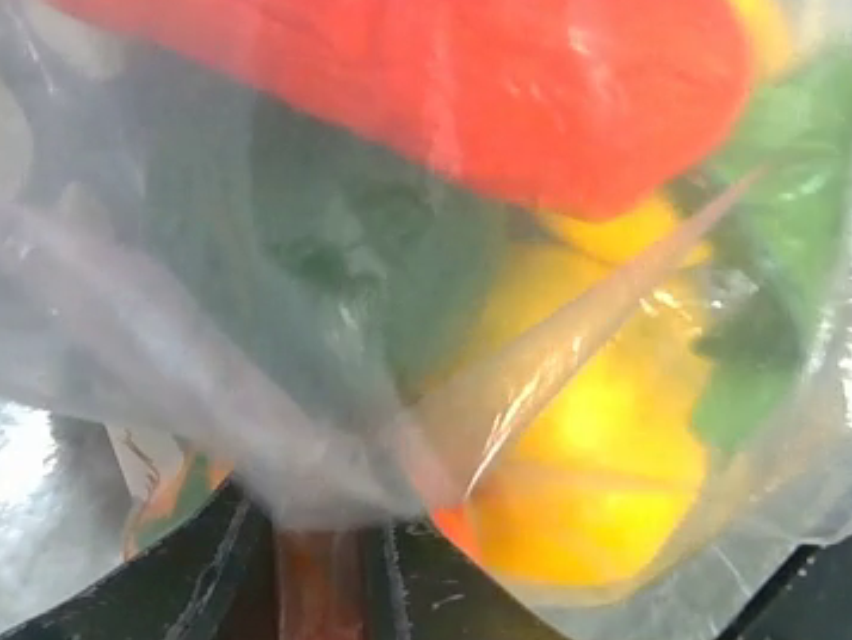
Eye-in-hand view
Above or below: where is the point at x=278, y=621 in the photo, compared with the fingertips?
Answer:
below
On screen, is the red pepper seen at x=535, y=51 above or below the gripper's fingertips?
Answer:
above
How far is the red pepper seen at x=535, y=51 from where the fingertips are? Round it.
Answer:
approximately 7 centimetres
